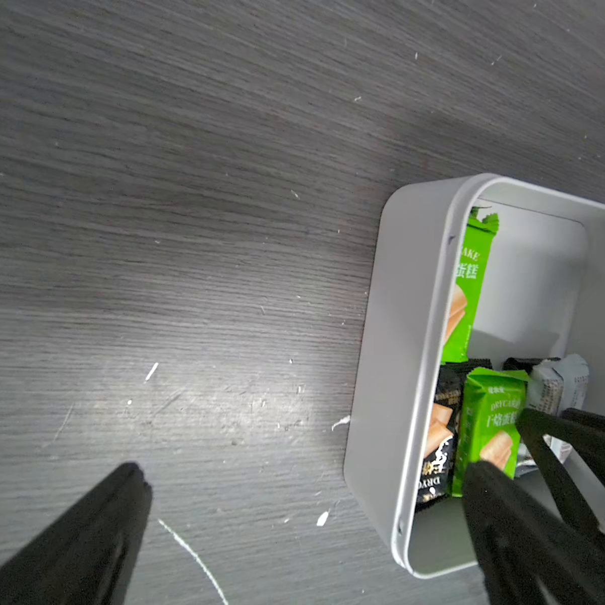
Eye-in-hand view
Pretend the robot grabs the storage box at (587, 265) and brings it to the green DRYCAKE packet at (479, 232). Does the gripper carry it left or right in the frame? left
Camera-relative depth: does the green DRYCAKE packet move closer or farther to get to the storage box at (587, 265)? farther
